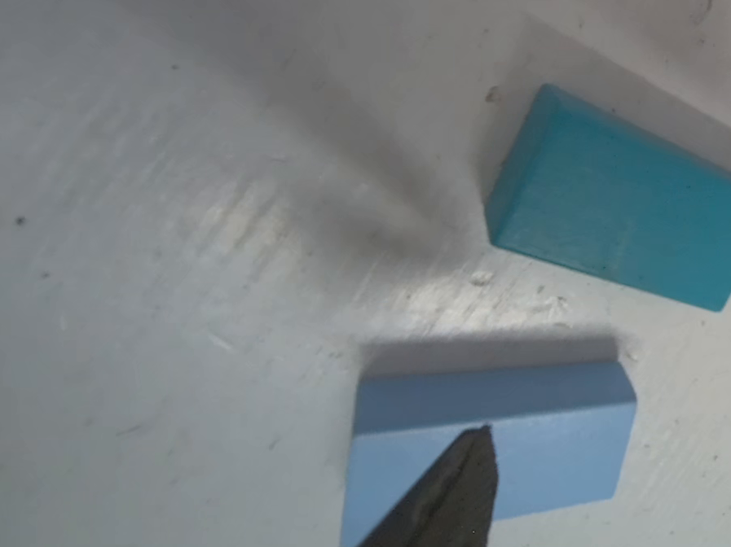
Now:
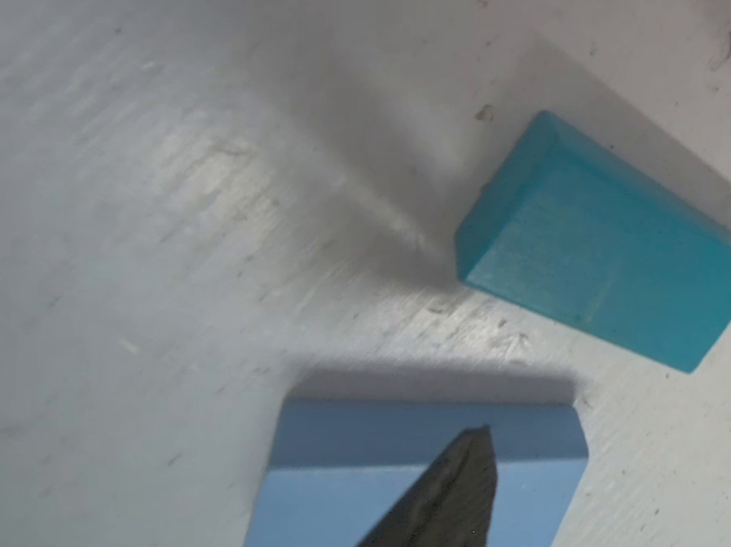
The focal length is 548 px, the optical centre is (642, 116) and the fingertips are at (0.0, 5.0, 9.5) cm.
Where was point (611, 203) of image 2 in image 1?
[618, 156]
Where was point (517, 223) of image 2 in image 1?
[535, 185]
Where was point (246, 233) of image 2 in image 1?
[302, 232]
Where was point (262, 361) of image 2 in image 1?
[335, 345]
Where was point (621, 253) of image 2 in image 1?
[635, 204]
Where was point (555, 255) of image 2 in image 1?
[574, 210]
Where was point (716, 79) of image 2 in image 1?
[701, 31]
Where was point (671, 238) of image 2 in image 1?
[681, 185]
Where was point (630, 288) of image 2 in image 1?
[649, 235]
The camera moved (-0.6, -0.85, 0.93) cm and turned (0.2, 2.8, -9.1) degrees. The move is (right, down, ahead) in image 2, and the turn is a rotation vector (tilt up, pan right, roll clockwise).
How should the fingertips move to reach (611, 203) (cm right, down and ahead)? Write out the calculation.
Same point in image 1: (618, 156)
Lens distortion: small
With the camera's turn undone = (618, 156) rotated by (-0.2, -2.8, 9.1) degrees = (585, 152)
Parallax in y = 152 - 203 = -51 px
Pixels from centre = 152 - 116 = 36 px
Depth = (focal length · move down - pixels from centre · move ahead) / parallax = (548 · (-0.85) - 36 · 0.93) / (-51) = (-465.8 - 33.48) / (-51) = -499.28 / (-51) = 9.8 cm
Right of the camera = (x - centre x) · depth / focal length = (611 - 642) · 9.8 / 548 = -0.6 cm
Down from the camera = (y - centre y) · depth / focal length = (203 - 116) · 9.8 / 548 = 1.6 cm
From the fingertips = (right, down, depth) - fingertips = (-0.6, 1.6, 9.8) - (0.0, 5.0, 9.5) = (-0.6, -3.4, 0.3) cm
Is that point where the fingertips would close? no
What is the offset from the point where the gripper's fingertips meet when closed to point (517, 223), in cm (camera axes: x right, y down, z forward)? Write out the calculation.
Same point in image 1: (535, 185)
Lens distortion: small
With the camera's turn undone = (535, 185) rotated by (-0.2, -2.8, 9.1) degrees = (497, 168)
Parallax in y = 168 - 223 = -55 px
Pixels from centre = 168 - 116 = 52 px
Depth = (focal length · move down - pixels from centre · move ahead) / parallax = (548 · (-0.85) - 52 · 0.93) / (-55) = (-465.8 - 48.36) / (-55) = -514.16 / (-55) = 9.3 cm
Right of the camera = (x - centre x) · depth / focal length = (517 - 642) · 9.3 / 548 = -2.1 cm
Down from the camera = (y - centre y) · depth / focal length = (223 - 116) · 9.3 / 548 = 1.8 cm
From the fingertips = (right, down, depth) - fingertips = (-2.1, 1.8, 9.3) - (0.0, 5.0, 9.5) = (-2.1, -3.2, -0.2) cm
Is that point where the fingertips would close? no
